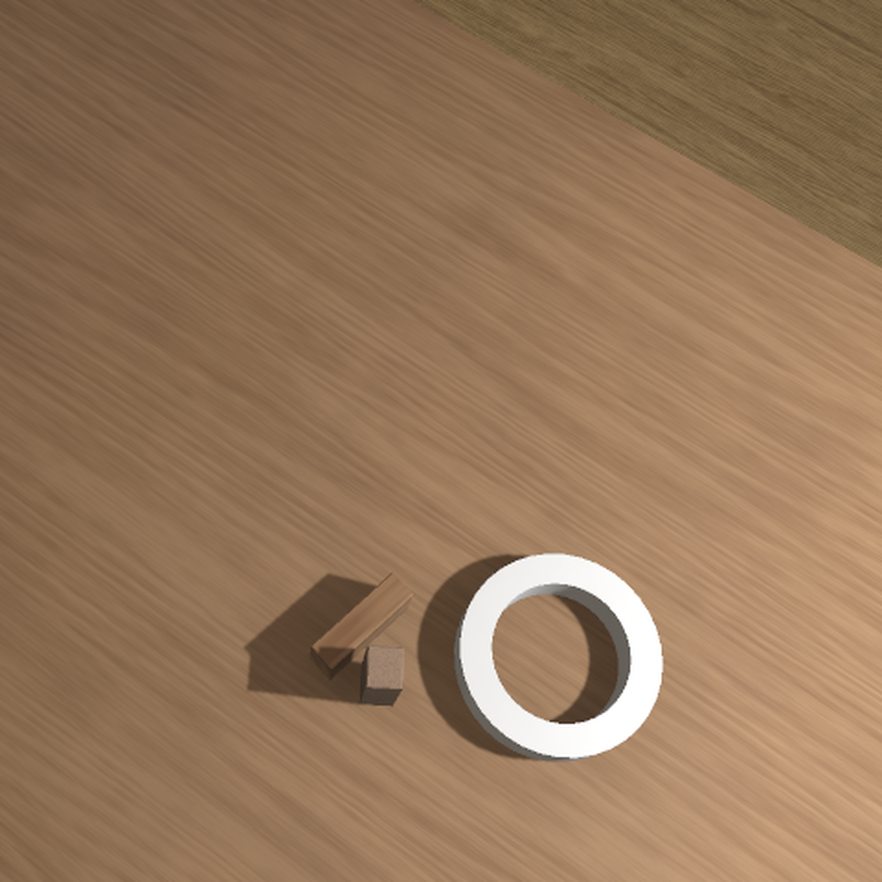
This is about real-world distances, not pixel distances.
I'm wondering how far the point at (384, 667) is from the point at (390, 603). 46mm
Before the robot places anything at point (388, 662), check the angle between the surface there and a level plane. 0°
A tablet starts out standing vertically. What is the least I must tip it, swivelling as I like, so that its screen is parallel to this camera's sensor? 67°
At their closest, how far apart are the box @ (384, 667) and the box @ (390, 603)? 6mm
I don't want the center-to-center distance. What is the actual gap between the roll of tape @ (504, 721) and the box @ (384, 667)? 34mm
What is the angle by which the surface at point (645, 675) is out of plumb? 90°
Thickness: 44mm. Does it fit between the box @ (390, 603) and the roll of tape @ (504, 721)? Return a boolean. False
